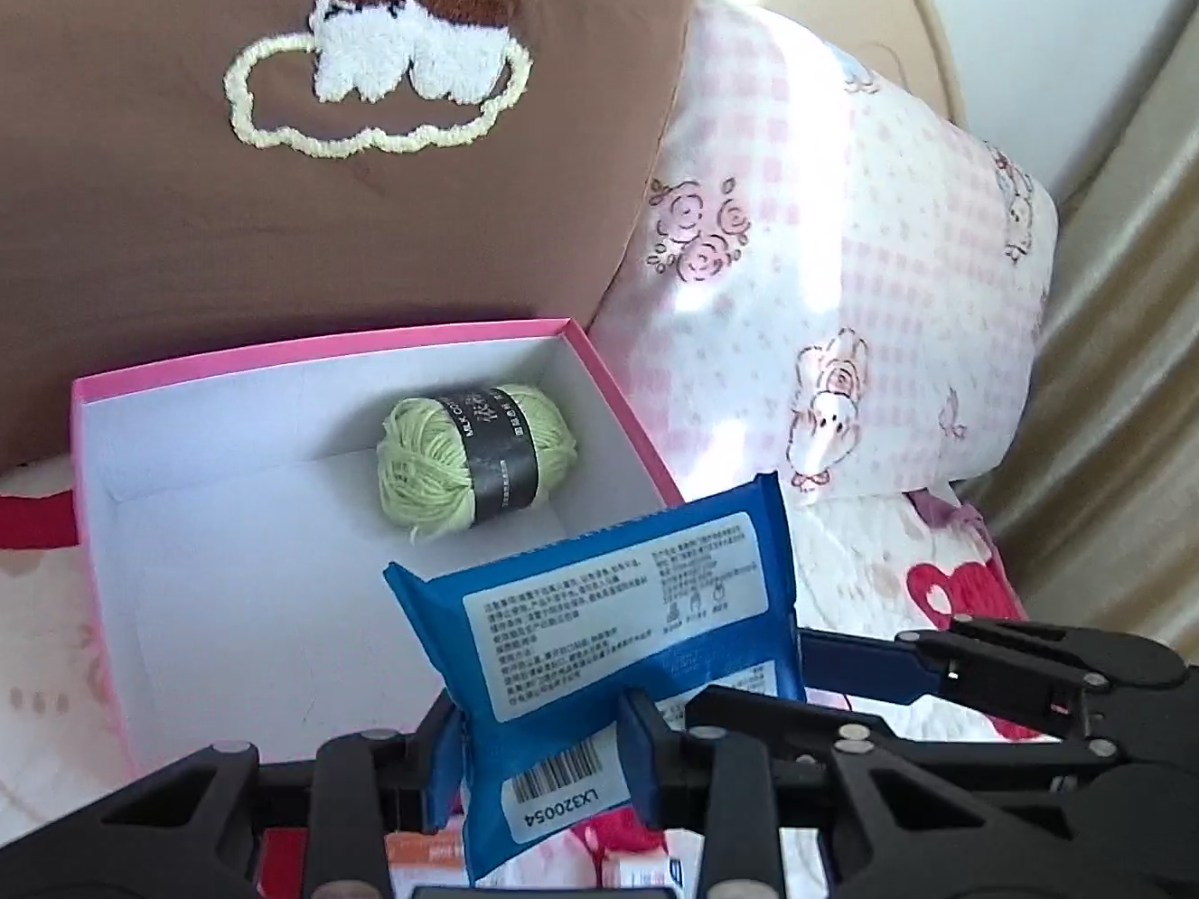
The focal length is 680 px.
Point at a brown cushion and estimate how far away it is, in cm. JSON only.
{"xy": [217, 214], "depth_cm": 27.5}
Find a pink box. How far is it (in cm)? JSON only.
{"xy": [317, 369], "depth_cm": 33.0}
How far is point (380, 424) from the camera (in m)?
0.400
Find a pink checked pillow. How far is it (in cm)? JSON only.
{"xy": [848, 304], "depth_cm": 47.7}
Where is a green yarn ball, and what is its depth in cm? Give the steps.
Location: (474, 463)
Edges: (377, 478), (572, 434)
Apparent span = sqrt((572 - 377)^2 + (478 - 434)^2) = 200 px
Physical span: about 11.7 cm
Depth = focal length * physical span / apparent span = 680 * 11.7 / 200 = 39.8 cm
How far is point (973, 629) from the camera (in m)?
0.186
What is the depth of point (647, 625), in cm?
15.8
